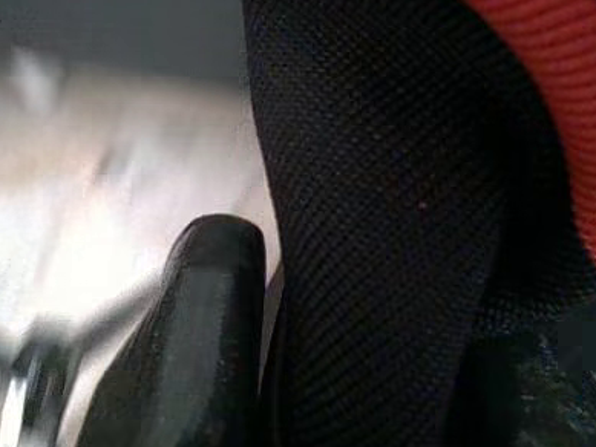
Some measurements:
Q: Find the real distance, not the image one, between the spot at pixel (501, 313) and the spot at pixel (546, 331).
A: 0.7 centimetres
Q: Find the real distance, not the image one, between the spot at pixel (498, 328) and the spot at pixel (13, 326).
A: 73.4 centimetres
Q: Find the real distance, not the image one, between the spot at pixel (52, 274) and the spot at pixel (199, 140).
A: 24.1 centimetres
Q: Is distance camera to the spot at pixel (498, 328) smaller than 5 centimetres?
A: No
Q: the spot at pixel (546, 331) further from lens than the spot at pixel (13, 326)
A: No
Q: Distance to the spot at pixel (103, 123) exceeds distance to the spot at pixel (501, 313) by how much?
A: 74.5 centimetres
